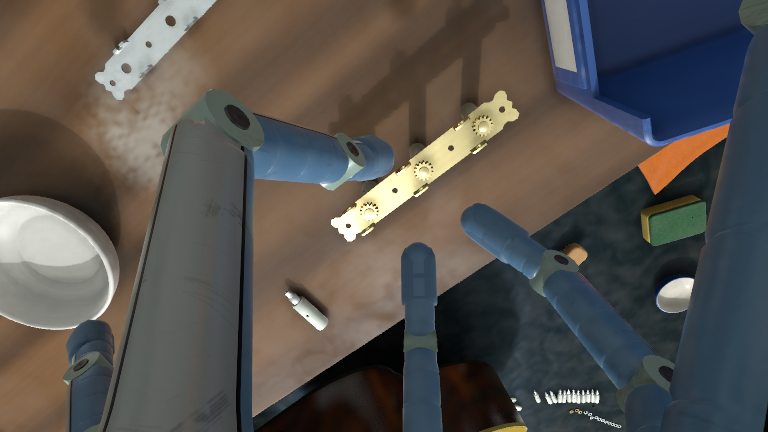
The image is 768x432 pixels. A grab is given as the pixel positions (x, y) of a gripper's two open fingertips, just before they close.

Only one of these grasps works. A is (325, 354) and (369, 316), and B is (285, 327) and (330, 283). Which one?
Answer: B

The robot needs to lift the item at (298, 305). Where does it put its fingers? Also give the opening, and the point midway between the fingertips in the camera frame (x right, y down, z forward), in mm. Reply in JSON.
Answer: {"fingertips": [[290, 317], [323, 292]], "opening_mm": 31, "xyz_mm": [-51, 59, 283]}

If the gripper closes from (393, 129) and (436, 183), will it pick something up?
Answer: Yes

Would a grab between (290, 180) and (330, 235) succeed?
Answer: No

